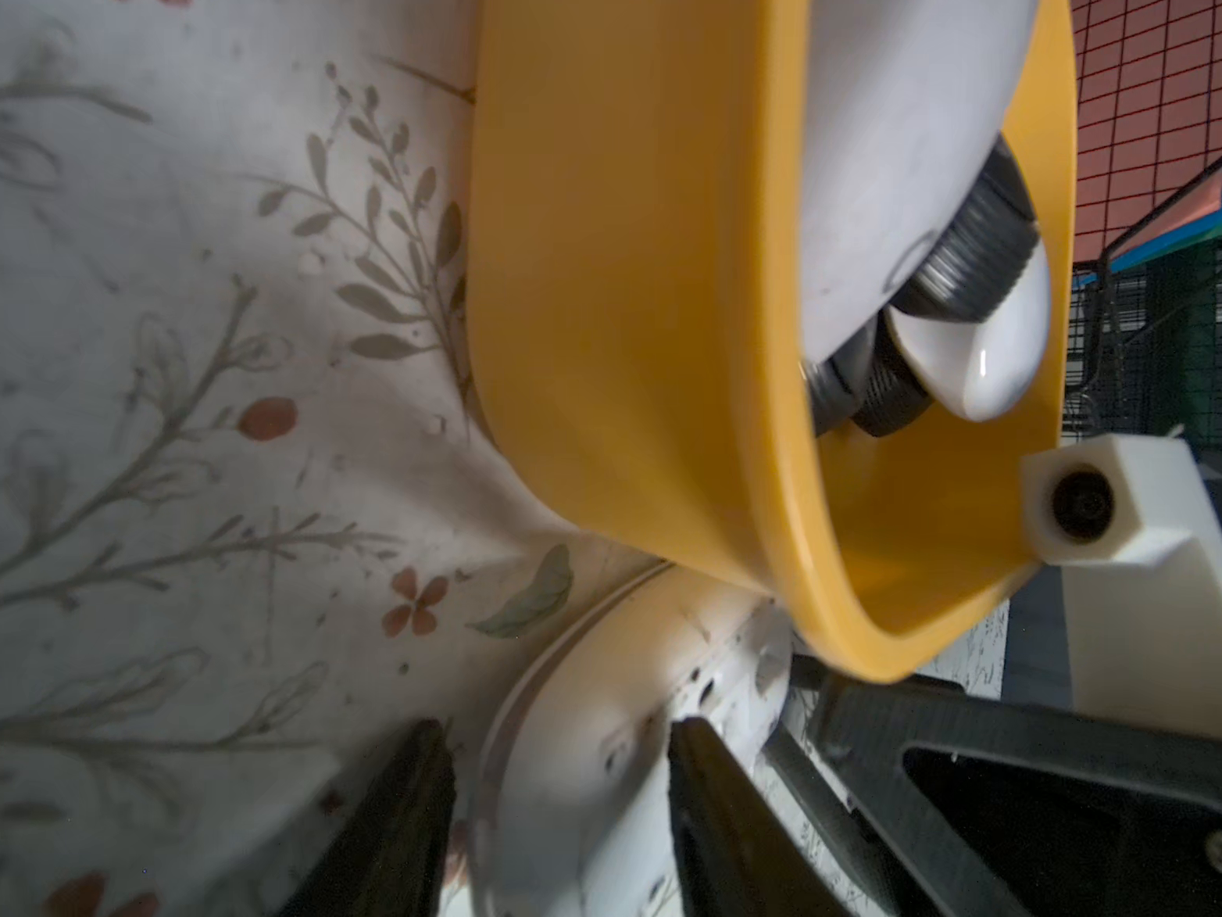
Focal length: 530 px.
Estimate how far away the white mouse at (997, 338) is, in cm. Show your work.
Physical size ≈ 4.6 cm
Opposite edges: (916, 375), (1050, 315)
Apparent size = √((1050 - 916)² + (375 - 315)²) = 147 px
Depth = focal length · physical size / apparent size = 530 · 4.6 / 147 = 16.6 cm
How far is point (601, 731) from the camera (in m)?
0.09
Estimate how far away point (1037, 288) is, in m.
0.16
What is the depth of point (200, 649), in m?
0.07
